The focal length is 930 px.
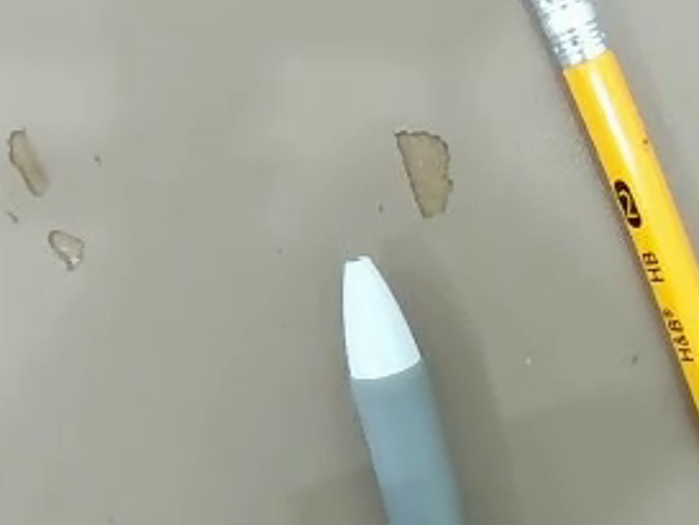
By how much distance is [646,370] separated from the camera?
0.135 meters

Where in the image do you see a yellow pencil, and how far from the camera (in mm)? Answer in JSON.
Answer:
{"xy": [669, 329], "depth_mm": 130}

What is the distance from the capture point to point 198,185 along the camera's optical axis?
13.2 cm

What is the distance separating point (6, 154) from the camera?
13.2 cm

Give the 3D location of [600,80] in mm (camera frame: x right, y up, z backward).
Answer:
(34, 25, -121)

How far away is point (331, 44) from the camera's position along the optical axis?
0.416 ft

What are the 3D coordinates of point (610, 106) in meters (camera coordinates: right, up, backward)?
(0.035, 0.022, -0.122)

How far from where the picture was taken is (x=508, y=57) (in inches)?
4.97

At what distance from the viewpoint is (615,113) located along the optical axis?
12.2 centimetres

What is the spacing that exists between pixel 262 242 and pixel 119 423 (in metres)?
0.037

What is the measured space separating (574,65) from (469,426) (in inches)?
2.18

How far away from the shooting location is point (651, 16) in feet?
0.407

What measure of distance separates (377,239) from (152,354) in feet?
0.125

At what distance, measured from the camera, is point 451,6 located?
4.93 inches

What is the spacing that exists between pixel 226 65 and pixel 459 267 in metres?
0.044
